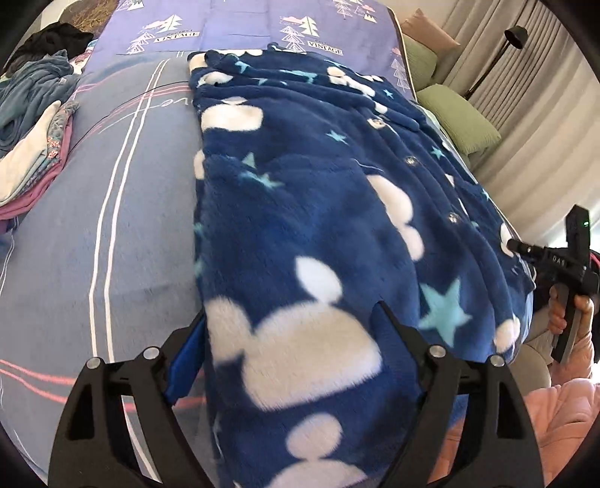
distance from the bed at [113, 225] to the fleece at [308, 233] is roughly 132 millimetres
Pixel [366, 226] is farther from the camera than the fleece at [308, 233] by 22 millimetres.
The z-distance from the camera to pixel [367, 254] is 137 millimetres.
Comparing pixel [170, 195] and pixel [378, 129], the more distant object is pixel [378, 129].
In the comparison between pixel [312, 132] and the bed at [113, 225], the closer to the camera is the bed at [113, 225].
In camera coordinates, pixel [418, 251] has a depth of 159 millimetres.
